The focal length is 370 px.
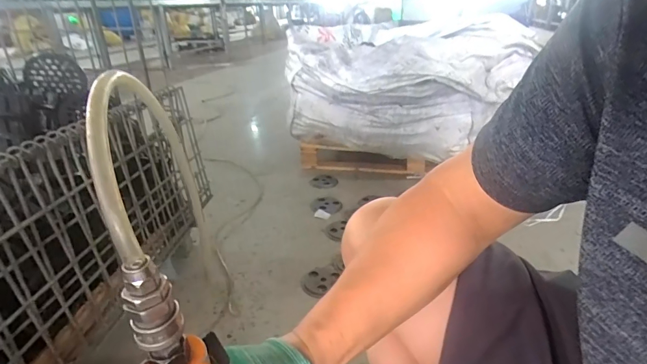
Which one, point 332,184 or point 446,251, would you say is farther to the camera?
point 332,184

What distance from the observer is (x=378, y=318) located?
1.055ft

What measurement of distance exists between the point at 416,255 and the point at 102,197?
26.5cm

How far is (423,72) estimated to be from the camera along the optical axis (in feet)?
4.060

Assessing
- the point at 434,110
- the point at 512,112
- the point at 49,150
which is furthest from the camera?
the point at 434,110

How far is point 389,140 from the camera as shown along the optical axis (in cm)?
146.9

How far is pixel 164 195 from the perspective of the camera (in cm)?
94.7

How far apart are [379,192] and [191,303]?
0.856 m

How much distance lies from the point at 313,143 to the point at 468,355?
1.386 metres

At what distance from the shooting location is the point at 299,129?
66.77 inches

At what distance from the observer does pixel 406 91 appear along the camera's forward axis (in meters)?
1.281

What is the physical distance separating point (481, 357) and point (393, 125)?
1.107 meters

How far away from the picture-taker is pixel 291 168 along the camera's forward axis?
1805 millimetres

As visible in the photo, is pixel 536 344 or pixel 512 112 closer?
pixel 512 112

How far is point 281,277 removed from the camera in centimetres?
109.5

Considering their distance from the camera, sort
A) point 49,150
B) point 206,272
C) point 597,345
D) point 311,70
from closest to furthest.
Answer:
point 597,345 < point 49,150 < point 206,272 < point 311,70

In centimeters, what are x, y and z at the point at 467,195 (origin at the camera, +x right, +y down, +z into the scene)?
(14.0, 1.3, 35.8)

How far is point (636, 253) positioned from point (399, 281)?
0.170 meters

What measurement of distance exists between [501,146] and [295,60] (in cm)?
142.2

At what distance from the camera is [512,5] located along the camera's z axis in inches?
90.09

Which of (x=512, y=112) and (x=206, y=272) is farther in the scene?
(x=206, y=272)

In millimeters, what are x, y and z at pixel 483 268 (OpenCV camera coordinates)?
(179, 96, 411)

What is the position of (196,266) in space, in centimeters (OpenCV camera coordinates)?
(-39.5, 26.4, 114.2)
